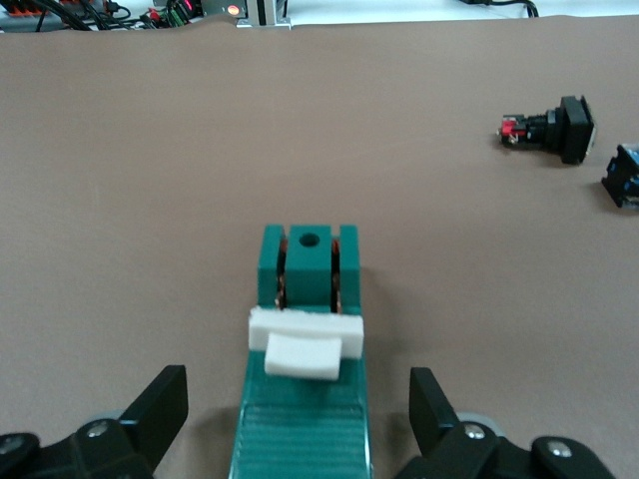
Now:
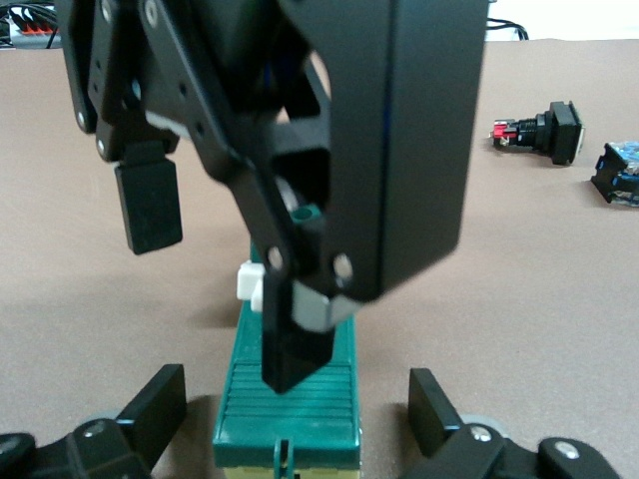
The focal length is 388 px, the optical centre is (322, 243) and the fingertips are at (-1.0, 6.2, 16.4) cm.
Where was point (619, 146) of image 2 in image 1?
[632, 148]
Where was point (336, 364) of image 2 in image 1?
[347, 405]
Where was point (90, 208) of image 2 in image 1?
[90, 217]
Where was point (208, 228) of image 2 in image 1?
[209, 239]
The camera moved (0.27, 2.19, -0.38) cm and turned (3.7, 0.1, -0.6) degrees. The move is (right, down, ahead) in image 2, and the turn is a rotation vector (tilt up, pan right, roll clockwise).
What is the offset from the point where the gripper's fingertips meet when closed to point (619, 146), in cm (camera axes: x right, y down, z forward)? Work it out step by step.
Same point in image 1: (632, 148)
Lens distortion: small
Without the rotation = (632, 148) rotated by (-3.7, -0.1, 0.6) degrees = (628, 177)
Shift in y = 177 − 146 = 31 px
Pixels from centre = 177 − 243 = -66 px
Depth = (focal length × move down − pixels from centre × move ahead) ÷ shift = (388 × 2.19 − (-66) × (-0.38)) ÷ 31 = (849.72 − 25.08) ÷ 31 = 824.64 ÷ 31 = 26.6 cm
Right of the camera ≈ 20.6 cm
Down from the camera ≈ -6.8 cm
Offset = (right, down, depth) − fingertips = (20.6, -6.8, 26.6) − (-1.0, 6.2, 16.4) = (21.6, -13.0, 10.2) cm
Would the fingertips close on that exact spot? no
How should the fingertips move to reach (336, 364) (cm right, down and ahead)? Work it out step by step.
Same point in image 1: (347, 405)
Lens distortion: small
Without the rotation = (347, 405) rotated by (-3.7, -0.1, 0.6) degrees = (345, 436)
Shift in y = 436 − 364 = 72 px
Pixels from centre = 436 − 243 = 193 px
Depth = (focal length × move down − pixels from centre × move ahead) ÷ shift = (388 × 2.19 − 193 × (-0.38)) ÷ 72 = (849.72 − (-73.34)) ÷ 72 = 923.06 ÷ 72 = 12.8 cm
Right of the camera = (x − centre x) × depth ÷ focal length = (336 − 322) × 12.8 ÷ 388 = 0.5 cm
Down from the camera = (y − centre y) × depth ÷ focal length = (364 − 243) × 12.8 ÷ 388 = 4.0 cm
Offset = (right, down, depth) − fingertips = (0.5, 4.0, 12.8) − (-1.0, 6.2, 16.4) = (1.5, -2.2, -3.6) cm
Would the fingertips close on that exact spot? no
